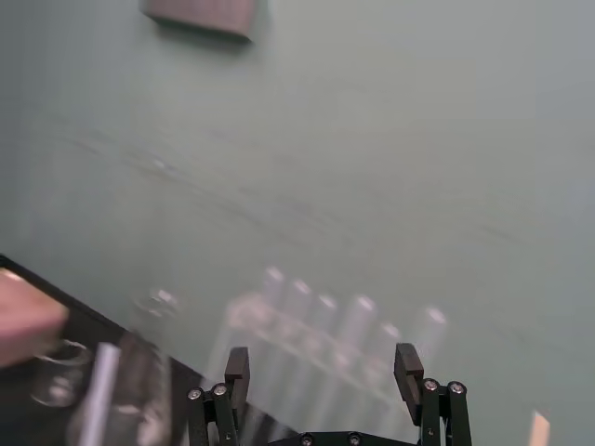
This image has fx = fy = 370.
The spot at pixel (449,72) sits 23.3in from the camera.
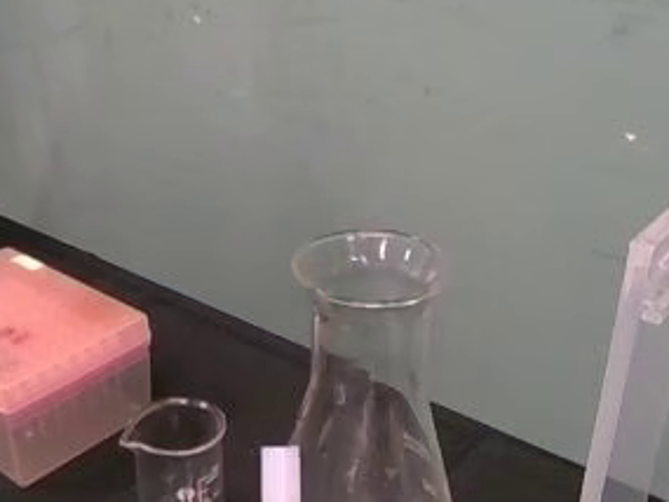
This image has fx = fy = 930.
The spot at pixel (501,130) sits 27.2in from the camera.
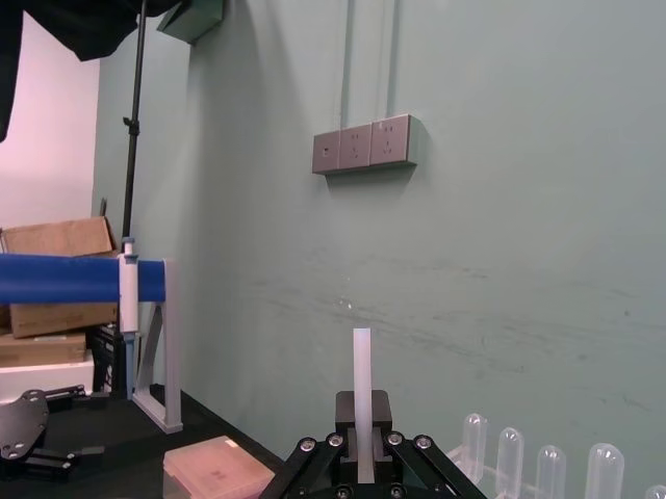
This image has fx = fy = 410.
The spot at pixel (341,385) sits 35.1in from the camera.
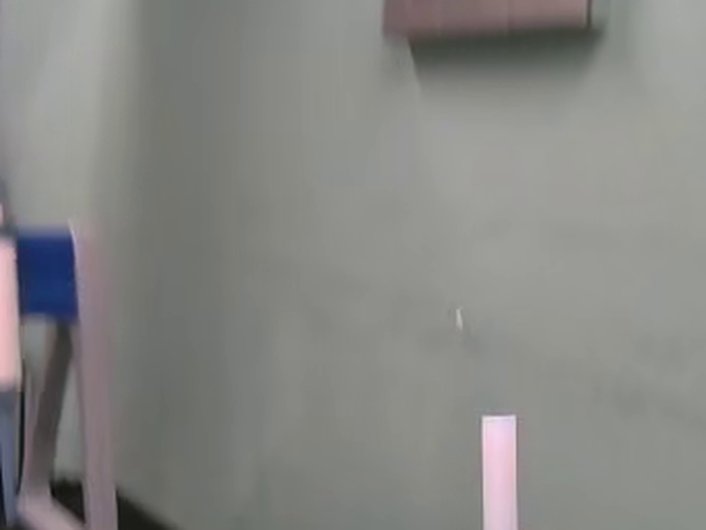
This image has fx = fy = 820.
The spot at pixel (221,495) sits 47.8in from the camera.
